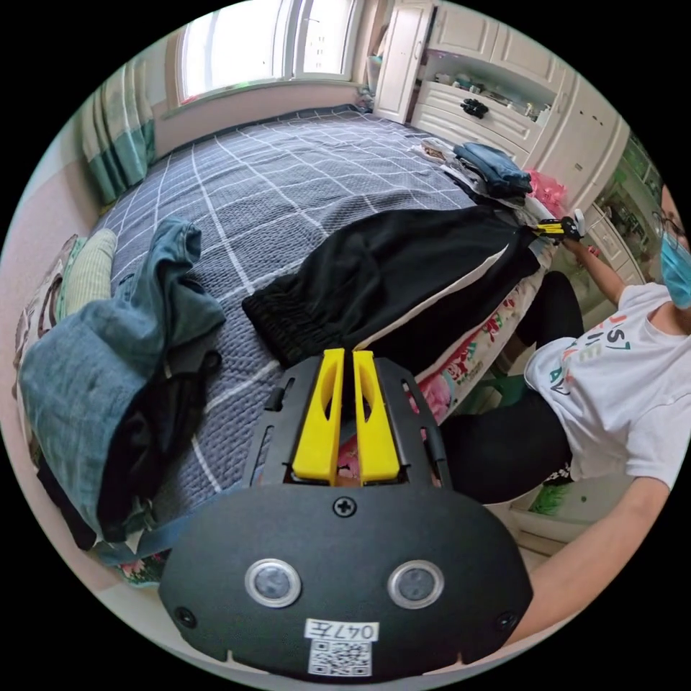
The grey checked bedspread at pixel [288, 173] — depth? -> 22 inches.
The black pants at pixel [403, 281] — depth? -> 15 inches.
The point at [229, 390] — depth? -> 11 inches.
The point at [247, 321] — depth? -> 13 inches.
